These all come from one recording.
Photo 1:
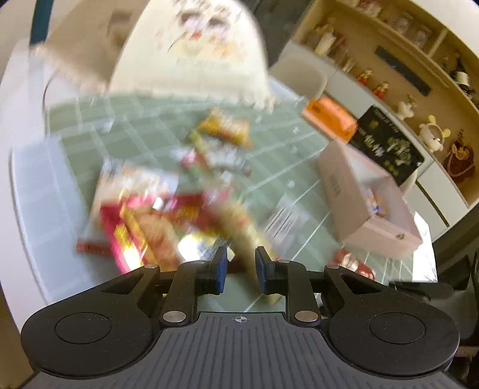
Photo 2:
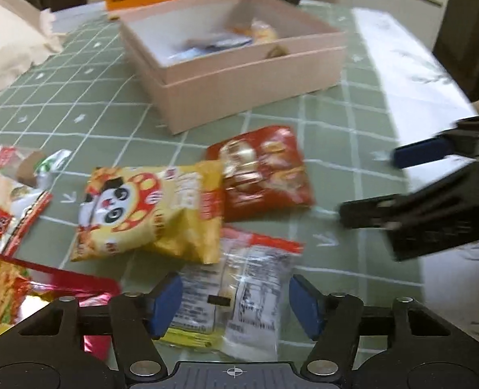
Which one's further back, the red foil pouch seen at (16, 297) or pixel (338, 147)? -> Pixel (338, 147), I'd say.
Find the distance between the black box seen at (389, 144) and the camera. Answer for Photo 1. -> 541 millimeters, roughly.
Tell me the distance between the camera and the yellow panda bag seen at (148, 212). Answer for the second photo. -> Depth: 167 millimeters.
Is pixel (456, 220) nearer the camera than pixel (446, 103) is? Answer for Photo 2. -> yes
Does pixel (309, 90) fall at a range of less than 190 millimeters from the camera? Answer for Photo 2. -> no
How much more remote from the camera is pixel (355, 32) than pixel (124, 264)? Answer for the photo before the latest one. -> Estimated 1006 millimeters.
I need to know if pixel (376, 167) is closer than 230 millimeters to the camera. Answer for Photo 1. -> no
